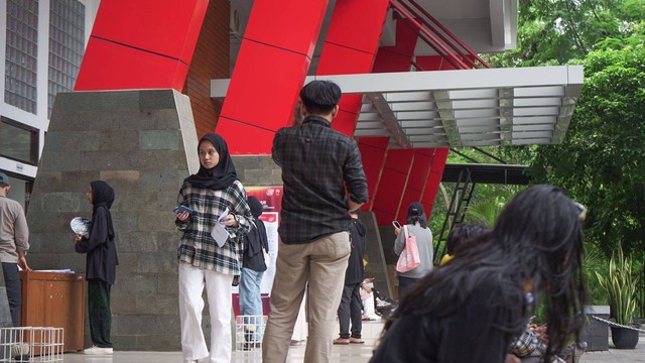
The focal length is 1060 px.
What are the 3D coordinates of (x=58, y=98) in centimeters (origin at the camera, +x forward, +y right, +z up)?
(1160, -289, 91)

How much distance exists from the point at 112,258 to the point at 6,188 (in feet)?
4.23

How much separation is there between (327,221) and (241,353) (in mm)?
5045

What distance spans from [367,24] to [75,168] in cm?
920

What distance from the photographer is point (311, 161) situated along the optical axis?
20.3 ft

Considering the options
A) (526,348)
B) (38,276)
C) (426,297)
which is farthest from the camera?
(38,276)

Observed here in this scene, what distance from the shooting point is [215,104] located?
72.3 feet

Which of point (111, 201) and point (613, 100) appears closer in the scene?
point (111, 201)

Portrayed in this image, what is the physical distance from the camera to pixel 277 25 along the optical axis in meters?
15.0

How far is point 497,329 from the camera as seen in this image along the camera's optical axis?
229 cm

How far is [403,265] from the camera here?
13.2 metres

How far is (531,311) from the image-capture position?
240cm

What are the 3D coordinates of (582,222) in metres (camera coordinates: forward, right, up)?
(2.48, 0.61, -0.10)

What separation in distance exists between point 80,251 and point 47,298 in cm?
58

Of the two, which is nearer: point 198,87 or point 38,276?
point 38,276

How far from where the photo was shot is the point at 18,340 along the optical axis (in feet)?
30.0

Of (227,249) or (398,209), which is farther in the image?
(398,209)

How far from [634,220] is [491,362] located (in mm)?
22102

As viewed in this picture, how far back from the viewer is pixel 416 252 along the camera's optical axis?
13.2 meters

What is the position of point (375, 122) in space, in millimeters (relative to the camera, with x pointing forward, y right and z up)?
(22297, 1114, 1241)

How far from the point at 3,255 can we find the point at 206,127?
1197 cm

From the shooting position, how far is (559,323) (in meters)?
2.54

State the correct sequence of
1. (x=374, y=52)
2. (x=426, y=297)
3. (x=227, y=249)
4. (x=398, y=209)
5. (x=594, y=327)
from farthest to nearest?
(x=398, y=209)
(x=374, y=52)
(x=594, y=327)
(x=227, y=249)
(x=426, y=297)
